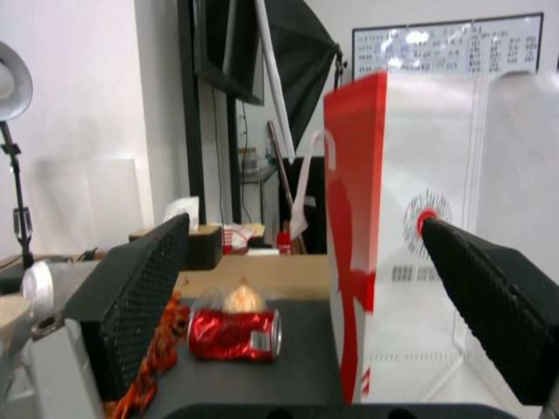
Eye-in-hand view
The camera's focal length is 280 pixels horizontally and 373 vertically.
The longest visible dimension of the crushed red soda can seen at [220, 335] is 15 centimeters.
Along the camera's viewing axis, the crushed red soda can seen at [220, 335] is 44 centimeters out.
